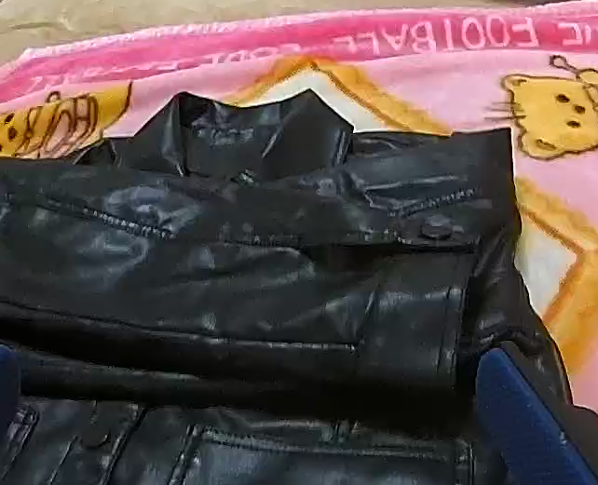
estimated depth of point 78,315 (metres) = 0.303
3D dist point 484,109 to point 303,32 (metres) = 0.280
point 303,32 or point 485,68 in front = point 485,68
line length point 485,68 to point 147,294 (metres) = 0.422
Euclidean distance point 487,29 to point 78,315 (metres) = 0.536
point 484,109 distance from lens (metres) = 0.497
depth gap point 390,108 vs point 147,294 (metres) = 0.204
